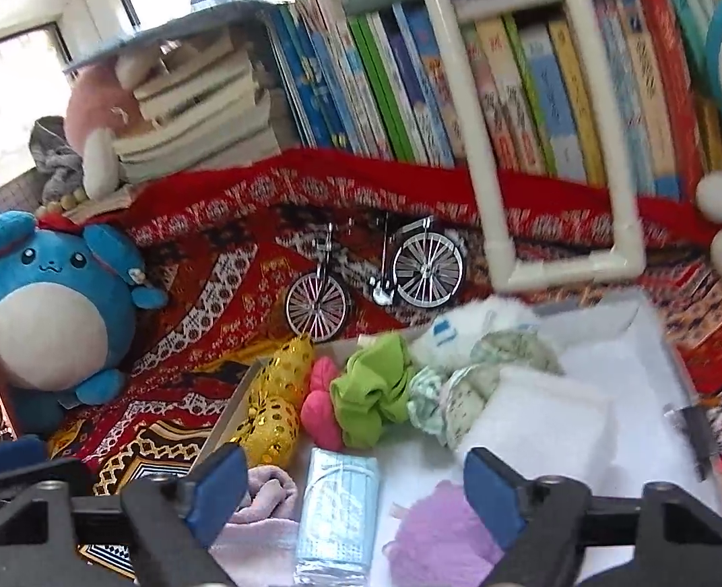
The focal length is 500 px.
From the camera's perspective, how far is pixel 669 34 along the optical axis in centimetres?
30.9

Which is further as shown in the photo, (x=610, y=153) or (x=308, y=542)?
(x=610, y=153)

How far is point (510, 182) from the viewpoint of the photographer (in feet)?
1.330

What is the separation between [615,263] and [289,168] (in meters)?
0.289

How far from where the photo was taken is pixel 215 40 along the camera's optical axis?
42.9cm

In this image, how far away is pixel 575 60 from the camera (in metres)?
0.382

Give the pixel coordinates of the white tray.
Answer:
(645, 333)

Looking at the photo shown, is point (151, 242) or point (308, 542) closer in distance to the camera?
point (308, 542)

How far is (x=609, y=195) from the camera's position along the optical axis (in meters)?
0.386

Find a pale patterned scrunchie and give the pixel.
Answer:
[465,398]

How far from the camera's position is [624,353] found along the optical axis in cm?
29.8

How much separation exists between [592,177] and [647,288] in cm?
13.4

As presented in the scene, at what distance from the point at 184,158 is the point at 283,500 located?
0.338 m

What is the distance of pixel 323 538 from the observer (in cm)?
23.8

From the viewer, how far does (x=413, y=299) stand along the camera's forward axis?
440mm

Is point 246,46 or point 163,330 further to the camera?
point 163,330

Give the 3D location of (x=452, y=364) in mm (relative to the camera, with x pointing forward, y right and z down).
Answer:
(287, 53, 41)

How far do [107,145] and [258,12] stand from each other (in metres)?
0.225

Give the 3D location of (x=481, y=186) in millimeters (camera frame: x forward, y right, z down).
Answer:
(390, 96, -87)
